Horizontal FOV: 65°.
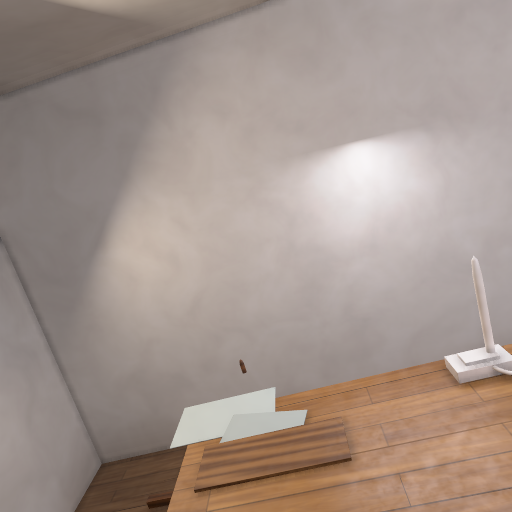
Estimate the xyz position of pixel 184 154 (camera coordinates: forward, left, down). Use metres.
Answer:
(2.448, 0.434, -0.616)

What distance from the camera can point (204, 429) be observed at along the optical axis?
174.9 centimetres

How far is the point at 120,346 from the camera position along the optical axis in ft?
9.139

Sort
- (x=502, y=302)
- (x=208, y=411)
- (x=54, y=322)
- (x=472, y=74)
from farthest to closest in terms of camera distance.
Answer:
1. (x=54, y=322)
2. (x=502, y=302)
3. (x=472, y=74)
4. (x=208, y=411)

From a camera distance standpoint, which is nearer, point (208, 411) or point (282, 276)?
point (208, 411)

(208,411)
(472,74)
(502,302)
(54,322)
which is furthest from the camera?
(54,322)

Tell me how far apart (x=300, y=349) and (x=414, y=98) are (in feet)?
5.566

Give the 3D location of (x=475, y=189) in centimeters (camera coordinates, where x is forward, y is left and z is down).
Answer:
(240.5, -130.9, -39.7)

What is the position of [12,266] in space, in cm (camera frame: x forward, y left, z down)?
(267.4, 161.5, 7.0)

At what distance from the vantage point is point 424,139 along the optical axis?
235.3cm

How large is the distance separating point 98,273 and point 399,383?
195.8 cm

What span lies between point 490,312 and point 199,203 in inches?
77.97

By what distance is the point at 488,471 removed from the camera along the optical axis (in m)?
1.163

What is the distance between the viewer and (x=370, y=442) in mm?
1402

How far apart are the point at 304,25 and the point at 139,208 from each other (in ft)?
4.715

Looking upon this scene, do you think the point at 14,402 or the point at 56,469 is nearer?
the point at 14,402

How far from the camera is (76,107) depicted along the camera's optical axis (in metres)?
2.415

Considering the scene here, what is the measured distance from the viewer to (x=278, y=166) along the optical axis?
7.989 ft

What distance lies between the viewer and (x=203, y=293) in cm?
265.8

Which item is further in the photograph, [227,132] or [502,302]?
[502,302]

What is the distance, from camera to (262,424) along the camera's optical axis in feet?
5.438

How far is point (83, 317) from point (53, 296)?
0.242 metres

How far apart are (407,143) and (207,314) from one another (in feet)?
5.371
